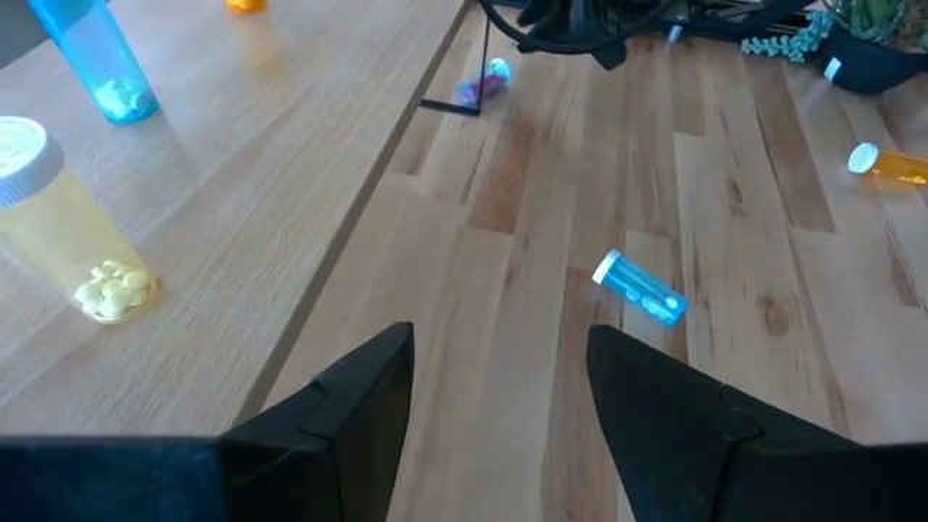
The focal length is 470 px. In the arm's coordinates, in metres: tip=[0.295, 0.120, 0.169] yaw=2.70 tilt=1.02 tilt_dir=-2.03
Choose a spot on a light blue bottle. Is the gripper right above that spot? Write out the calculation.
Light blue bottle: at (619, 276)
Spot straight below the gripper: (475, 511)
Gap right in the image ≈ 0.103 m
Gap up in the image ≈ 0.147 m
Image right, in the arm's axes = (cos(yaw), sin(yaw)) = (cos(2.70), sin(2.70)) = (-0.904, 0.427)
Image up, in the arm's axes = (-sin(yaw), cos(yaw)) = (-0.427, -0.904)
Move = gap right · image right + gap up · image up = 0.103 · (-0.904, 0.427) + 0.147 · (-0.427, -0.904) = (-0.156, -0.089) m
New position = tip + move = (0.295, 0.120) + (-0.156, -0.089) = (0.139, 0.031) m
Distance to move = √((-0.156)² + (-0.089)²) = 0.180 m
Lined up (within 0.02 m)? 0.180 ≥ 0.02, so no
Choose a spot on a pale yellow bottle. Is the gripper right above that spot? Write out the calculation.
Pale yellow bottle: at (63, 238)
Spot straight below the gripper: (475, 511)
Gap right in the image ≈ -0.118 m
Gap up in the image ≈ 0.029 m
Image right, in the arm's axes = (cos(yaw), sin(yaw)) = (cos(2.70), sin(2.70)) = (-0.904, 0.427)
Image up, in the arm's axes = (-sin(yaw), cos(yaw)) = (-0.427, -0.904)
Move = gap right · image right + gap up · image up = -0.118 · (-0.904, 0.427) + 0.029 · (-0.427, -0.904) = (0.094, -0.077) m
New position = tip + move = (0.295, 0.120) + (0.094, -0.077) = (0.389, 0.043) m
Distance to move = √(0.094² + (-0.077)²) = 0.122 m
Lined up (within 0.02 m)? 0.122 ≥ 0.02, so no
